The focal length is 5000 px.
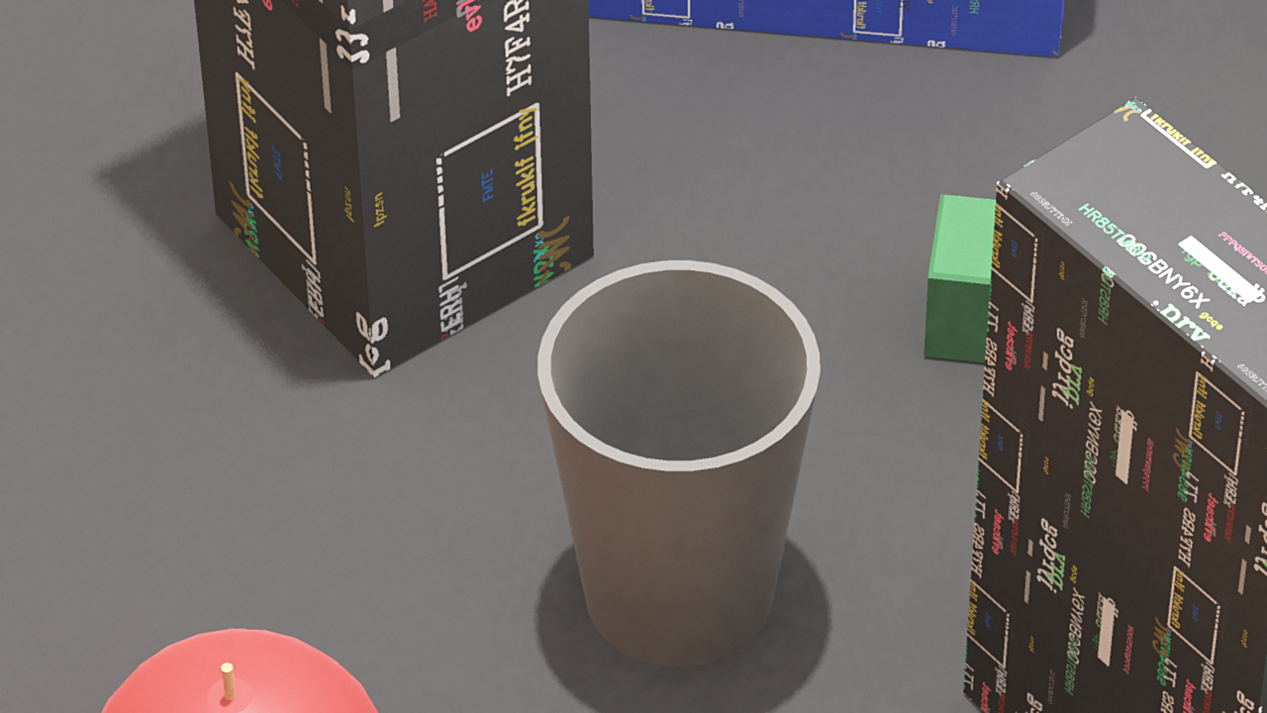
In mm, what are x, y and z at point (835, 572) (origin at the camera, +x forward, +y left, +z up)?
(1223, -50, -53)

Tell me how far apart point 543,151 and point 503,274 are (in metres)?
0.039

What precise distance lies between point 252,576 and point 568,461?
0.354ft

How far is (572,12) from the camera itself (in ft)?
4.017

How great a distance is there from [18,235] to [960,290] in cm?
24.8

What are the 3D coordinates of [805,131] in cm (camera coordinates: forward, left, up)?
(132.4, -4.6, 6.0)

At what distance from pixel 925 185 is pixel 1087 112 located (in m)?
0.052

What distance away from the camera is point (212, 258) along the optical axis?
129.5cm

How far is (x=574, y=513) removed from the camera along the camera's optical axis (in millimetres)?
1175

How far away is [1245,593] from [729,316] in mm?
170

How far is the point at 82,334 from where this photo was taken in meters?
1.278

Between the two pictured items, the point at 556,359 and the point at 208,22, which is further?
the point at 208,22

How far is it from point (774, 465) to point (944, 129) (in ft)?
0.661

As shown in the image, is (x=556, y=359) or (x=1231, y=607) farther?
(x=556, y=359)

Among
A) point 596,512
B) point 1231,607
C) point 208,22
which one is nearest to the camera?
point 1231,607

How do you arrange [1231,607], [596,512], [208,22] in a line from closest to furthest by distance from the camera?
[1231,607], [596,512], [208,22]

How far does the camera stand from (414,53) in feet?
3.922

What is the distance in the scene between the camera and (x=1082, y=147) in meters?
1.072

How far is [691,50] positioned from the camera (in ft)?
4.412

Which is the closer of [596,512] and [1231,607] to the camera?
[1231,607]

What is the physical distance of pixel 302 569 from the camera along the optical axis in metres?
1.225

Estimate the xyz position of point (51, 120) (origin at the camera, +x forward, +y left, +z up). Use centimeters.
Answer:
(132.9, 15.5, 6.3)

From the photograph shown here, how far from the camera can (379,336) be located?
1257 millimetres
